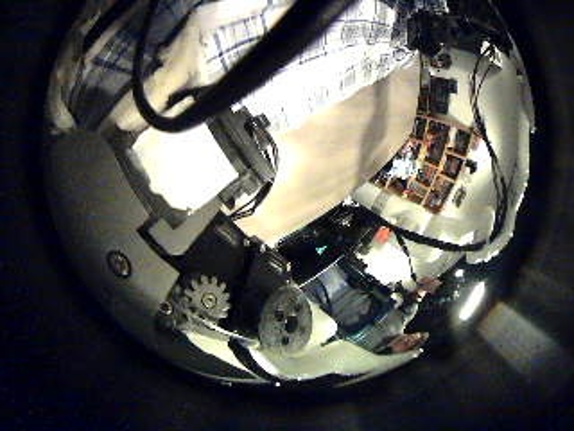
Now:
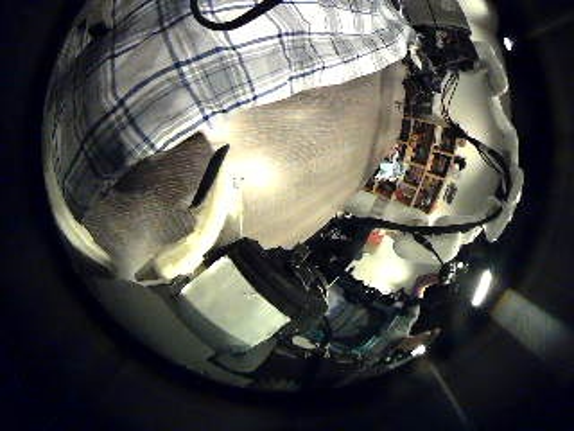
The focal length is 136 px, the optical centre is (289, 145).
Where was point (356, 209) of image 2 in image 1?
[362, 200]
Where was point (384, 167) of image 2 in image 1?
[397, 164]
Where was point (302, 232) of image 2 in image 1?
[316, 209]
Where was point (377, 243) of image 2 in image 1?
[385, 238]
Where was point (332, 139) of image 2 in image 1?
[341, 144]
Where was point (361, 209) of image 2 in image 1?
[366, 199]
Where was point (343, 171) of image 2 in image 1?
[349, 166]
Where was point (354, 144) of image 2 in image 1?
[358, 147]
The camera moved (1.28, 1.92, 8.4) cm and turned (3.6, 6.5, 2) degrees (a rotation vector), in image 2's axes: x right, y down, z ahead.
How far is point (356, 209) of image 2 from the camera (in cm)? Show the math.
Match in image 1: (362, 200)
Lens distortion: too large to triangulate
Estimated depth ≈ 39.7 cm
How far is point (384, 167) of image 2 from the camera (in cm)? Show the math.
Match in image 1: (397, 164)
Lens distortion: too large to triangulate
Estimated depth ≈ 136.0 cm
